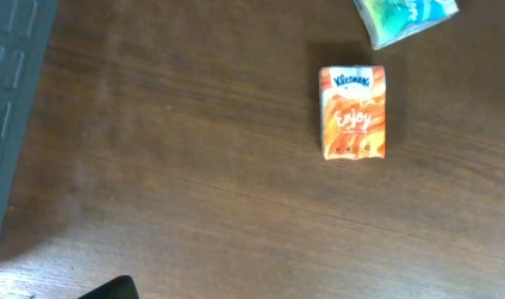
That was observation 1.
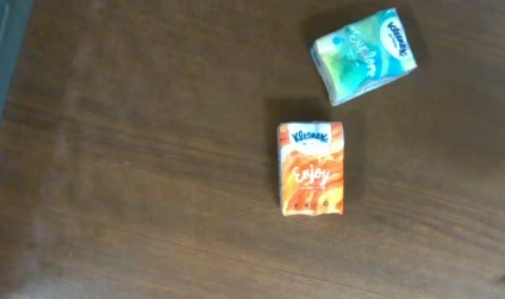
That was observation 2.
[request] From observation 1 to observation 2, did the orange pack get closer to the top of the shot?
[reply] no
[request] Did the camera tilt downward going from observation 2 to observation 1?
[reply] yes
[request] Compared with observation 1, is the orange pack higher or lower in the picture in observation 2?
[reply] lower
